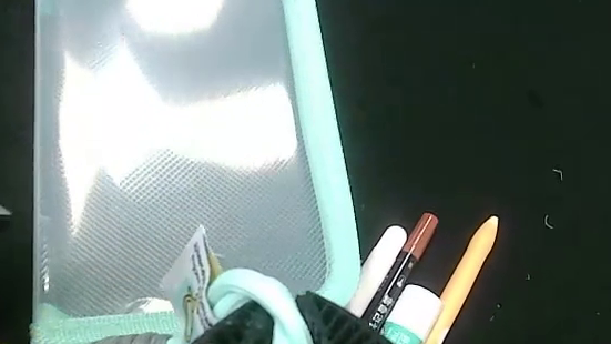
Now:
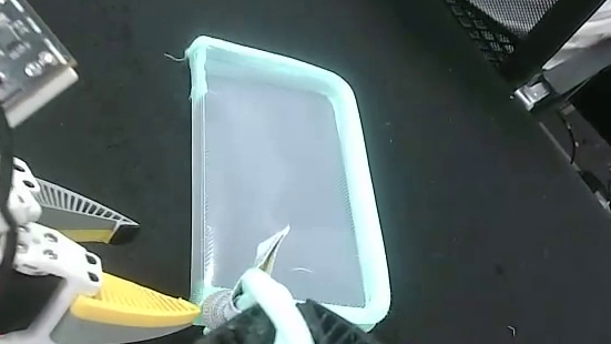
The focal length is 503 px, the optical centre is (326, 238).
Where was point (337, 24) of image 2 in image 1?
out of view
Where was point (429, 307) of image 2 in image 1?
[452, 156]
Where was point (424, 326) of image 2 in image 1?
[448, 181]
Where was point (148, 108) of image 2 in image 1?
out of view
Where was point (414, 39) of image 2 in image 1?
out of view
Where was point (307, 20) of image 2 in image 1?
out of view
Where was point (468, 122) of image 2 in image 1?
out of view
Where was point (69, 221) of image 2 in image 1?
out of view
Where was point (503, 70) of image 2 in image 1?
out of view
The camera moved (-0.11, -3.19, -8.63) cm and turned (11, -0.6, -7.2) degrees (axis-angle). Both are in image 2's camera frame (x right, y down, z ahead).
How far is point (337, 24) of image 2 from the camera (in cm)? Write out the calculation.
Match in image 1: out of view, so can't triangulate
Estimated depth ≈ 43.1 cm
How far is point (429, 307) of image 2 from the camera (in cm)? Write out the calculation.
Match in image 1: (452, 156)
Lens distortion: small
Corrected for the turn = (452, 156) rotated by (-11, 0.6, 7.2) degrees = (460, 270)
Shift in y = 270 − 307 = -37 px
Pixels from centre = 270 − 238 = 32 px
Depth = (focal length × move down − pixels from centre × move ahead) ÷ shift = (503 × (-3.19) − 32 × (-8.63)) ÷ (-37) = (-1604.57 − (-276.16)) ÷ (-37) = -1328.41 ÷ (-37) = 35.9 cm
